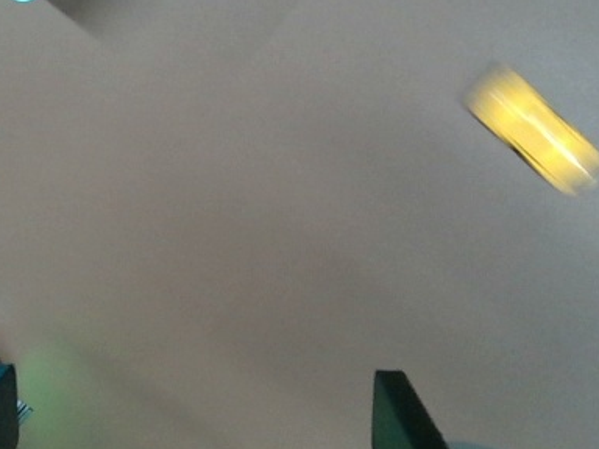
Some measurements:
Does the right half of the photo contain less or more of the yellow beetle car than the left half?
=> more
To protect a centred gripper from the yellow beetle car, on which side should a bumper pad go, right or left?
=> right
